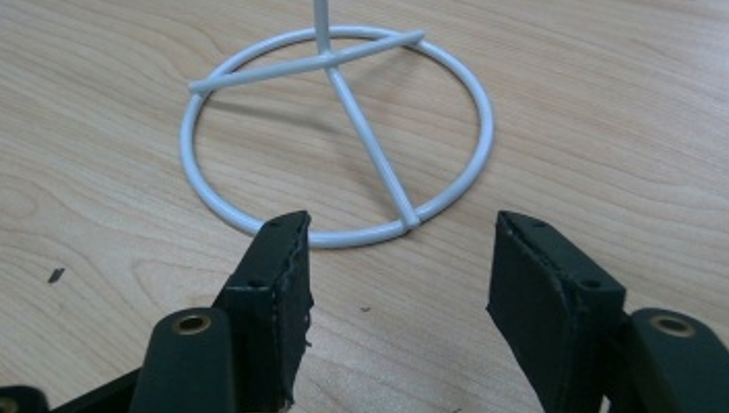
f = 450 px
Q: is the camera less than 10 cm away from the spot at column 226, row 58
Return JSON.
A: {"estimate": false}
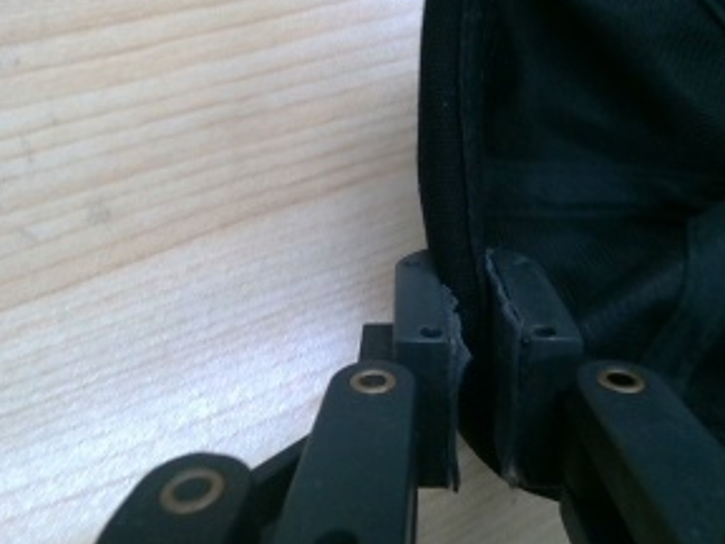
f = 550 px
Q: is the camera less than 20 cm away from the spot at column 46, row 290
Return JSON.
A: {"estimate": true}
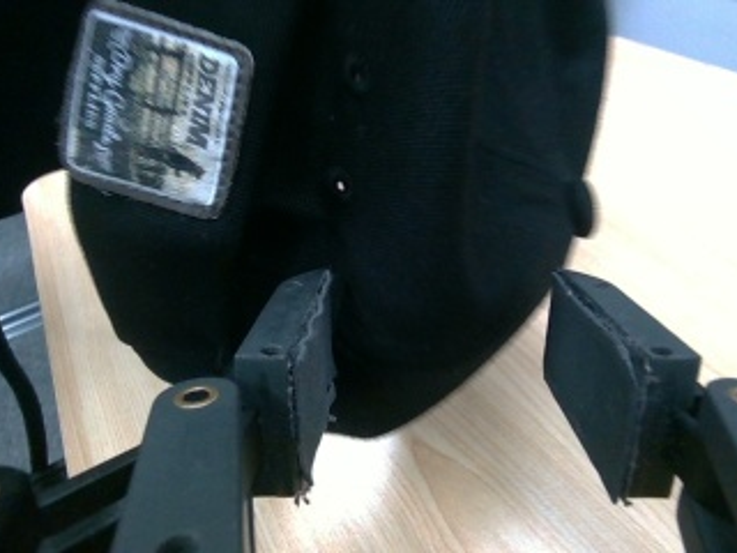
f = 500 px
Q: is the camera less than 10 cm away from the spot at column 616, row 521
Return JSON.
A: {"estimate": false}
